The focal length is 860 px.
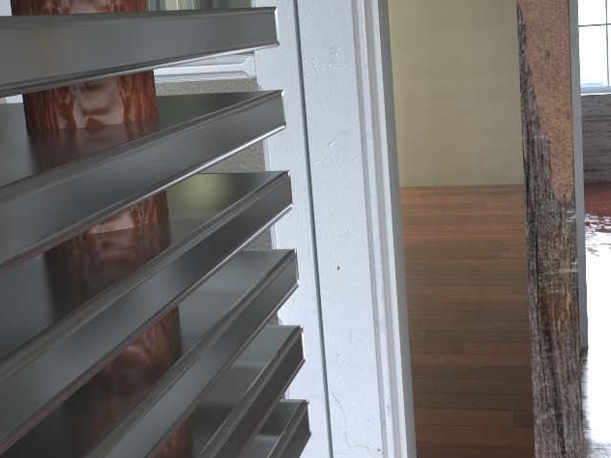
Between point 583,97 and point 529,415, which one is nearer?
point 529,415

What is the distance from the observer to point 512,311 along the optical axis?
4.68m

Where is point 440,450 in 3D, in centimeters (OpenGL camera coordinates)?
(52, -84, -335)

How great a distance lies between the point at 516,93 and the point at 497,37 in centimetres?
54

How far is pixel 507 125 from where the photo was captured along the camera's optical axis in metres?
7.63

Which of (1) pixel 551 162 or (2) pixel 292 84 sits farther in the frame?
(2) pixel 292 84

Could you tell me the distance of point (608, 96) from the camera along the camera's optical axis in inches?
288

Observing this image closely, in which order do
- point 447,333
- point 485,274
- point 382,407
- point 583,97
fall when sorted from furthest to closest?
point 583,97, point 485,274, point 447,333, point 382,407

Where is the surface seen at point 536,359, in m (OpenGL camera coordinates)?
(0.32, -0.18, -1.21)

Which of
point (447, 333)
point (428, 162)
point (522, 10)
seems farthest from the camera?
point (428, 162)

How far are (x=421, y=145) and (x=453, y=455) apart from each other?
490 centimetres

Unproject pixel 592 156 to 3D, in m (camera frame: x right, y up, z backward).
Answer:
(2.57, 0.65, -7.50)

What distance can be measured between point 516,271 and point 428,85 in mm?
2890

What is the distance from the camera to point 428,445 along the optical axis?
3.39 meters

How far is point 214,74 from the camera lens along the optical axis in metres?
1.52

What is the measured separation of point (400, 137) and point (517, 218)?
1.74 meters

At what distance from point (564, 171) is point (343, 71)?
1.52 feet

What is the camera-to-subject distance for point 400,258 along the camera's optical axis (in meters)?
1.60

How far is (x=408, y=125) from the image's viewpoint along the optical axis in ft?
25.9

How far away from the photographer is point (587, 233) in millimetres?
6006

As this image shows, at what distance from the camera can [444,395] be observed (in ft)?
12.4

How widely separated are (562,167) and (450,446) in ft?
7.97

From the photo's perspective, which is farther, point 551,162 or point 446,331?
point 446,331
